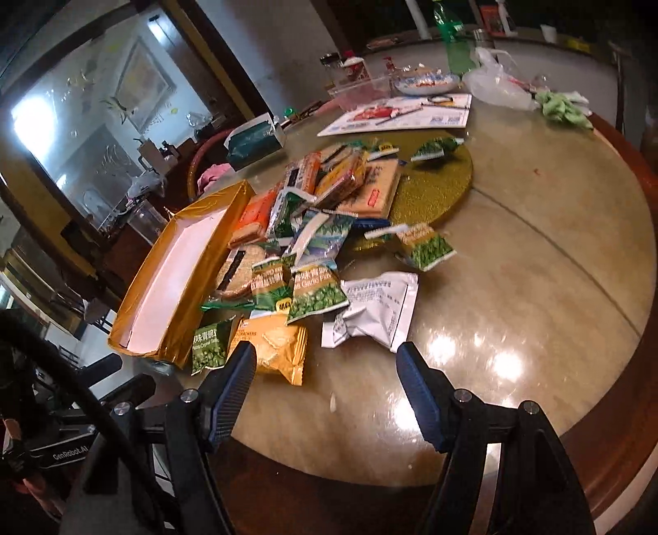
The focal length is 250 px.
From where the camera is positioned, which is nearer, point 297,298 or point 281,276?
point 297,298

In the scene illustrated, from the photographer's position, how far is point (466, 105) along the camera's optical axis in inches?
13.95

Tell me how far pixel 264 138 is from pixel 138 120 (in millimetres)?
3722

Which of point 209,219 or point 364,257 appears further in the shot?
point 209,219

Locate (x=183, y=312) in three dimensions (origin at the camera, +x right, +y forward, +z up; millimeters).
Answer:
(-160, 250, -37)

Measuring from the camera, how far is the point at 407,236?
0.186 metres

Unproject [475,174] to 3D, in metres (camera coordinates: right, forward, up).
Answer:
(0.193, 0.267, 0.135)

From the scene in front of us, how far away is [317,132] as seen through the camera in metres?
0.568

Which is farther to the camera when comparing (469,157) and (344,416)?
(469,157)

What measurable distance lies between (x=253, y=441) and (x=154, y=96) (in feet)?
11.700

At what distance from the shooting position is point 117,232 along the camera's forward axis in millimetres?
971

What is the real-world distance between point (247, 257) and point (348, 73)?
0.738m

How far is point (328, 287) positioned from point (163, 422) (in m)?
0.147

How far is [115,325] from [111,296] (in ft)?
3.470

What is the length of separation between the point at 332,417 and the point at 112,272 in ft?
4.519

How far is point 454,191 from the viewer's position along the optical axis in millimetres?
247

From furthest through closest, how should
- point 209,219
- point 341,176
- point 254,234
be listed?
point 209,219
point 254,234
point 341,176

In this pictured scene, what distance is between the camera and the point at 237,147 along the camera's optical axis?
1.711 feet

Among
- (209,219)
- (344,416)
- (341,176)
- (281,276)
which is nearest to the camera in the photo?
(344,416)

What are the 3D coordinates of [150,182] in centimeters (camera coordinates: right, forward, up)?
(-96.7, 107.6, 53.0)

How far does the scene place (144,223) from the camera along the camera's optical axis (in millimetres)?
500

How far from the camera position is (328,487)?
0.486 ft

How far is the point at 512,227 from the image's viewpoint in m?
0.206
